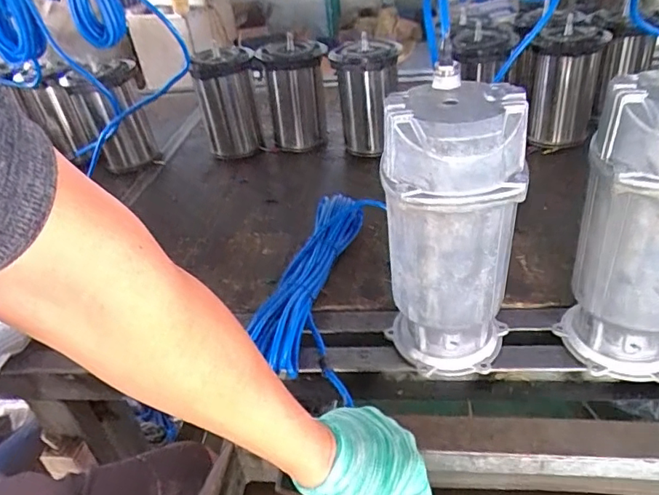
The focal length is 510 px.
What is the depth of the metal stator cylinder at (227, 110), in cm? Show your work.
Edge pixels: (218, 46), (232, 159)
Actual size ≈ 23.9 cm
Apparent size = √((232 − 218)² + (159 − 46)²) = 114 px
Depth = focal length × actual size ÷ apparent size = 510 × 23.9 ÷ 114 = 106.9 cm
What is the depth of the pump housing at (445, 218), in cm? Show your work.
Edge pixels: (453, 61), (453, 376)
Actual size ≈ 32.2 cm
Apparent size = 376 − 61 = 315 px
Depth = focal length × actual size ÷ apparent size = 510 × 32.2 ÷ 315 = 52.1 cm
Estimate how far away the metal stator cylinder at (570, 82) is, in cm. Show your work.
Edge pixels: (568, 15), (535, 147)
Actual size ≈ 25.1 cm
Apparent size = √((568 − 535)² + (147 − 15)²) = 136 px
Depth = focal length × actual size ÷ apparent size = 510 × 25.1 ÷ 136 = 94.1 cm
